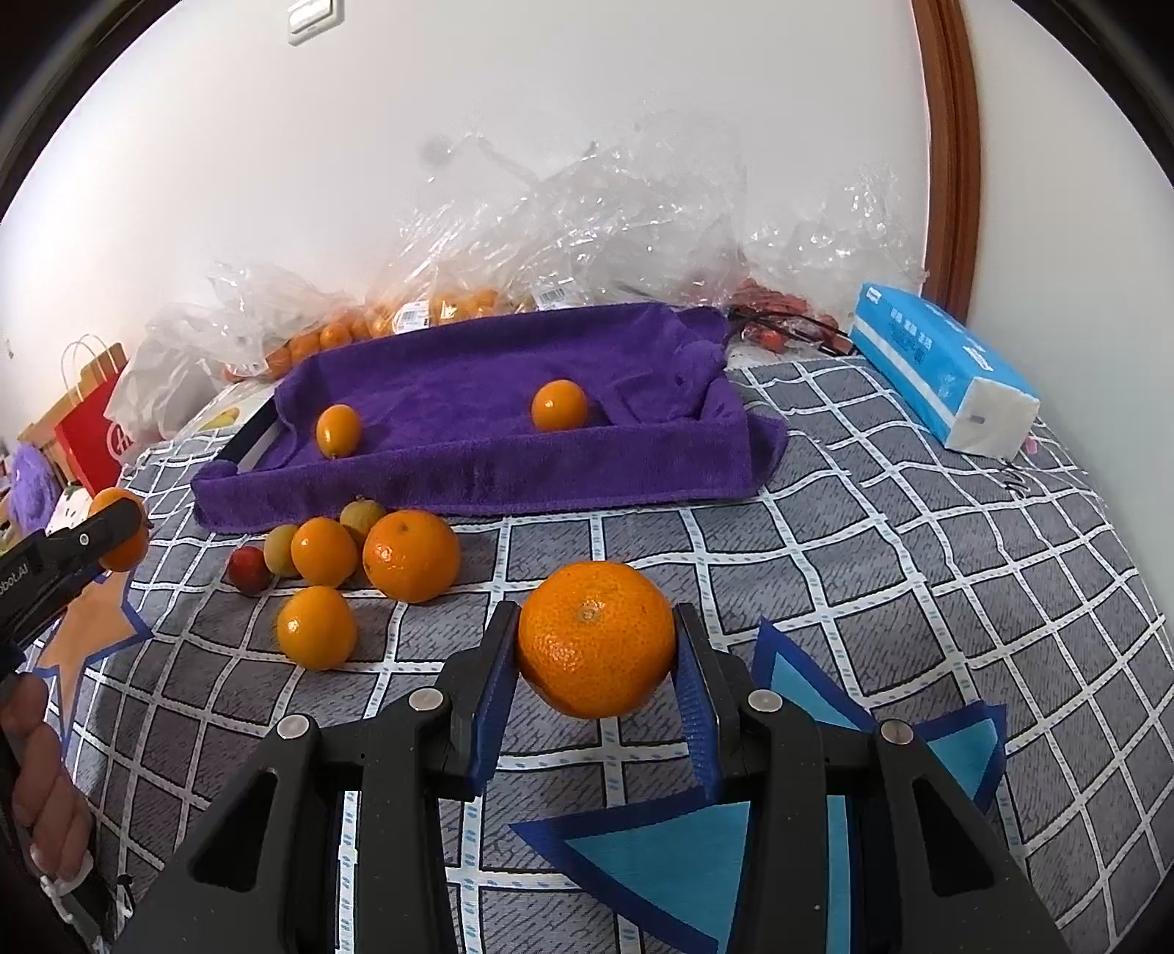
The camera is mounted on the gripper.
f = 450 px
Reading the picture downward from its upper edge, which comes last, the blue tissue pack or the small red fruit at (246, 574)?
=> the small red fruit
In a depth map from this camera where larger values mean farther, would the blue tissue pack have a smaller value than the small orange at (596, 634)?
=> no
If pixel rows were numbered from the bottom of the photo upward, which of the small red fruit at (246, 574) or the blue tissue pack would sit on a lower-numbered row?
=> the small red fruit
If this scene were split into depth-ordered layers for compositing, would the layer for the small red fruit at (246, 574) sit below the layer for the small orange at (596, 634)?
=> yes
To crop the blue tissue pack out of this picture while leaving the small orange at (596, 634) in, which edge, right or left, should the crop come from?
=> right
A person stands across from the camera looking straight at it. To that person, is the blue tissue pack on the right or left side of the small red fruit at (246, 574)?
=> left
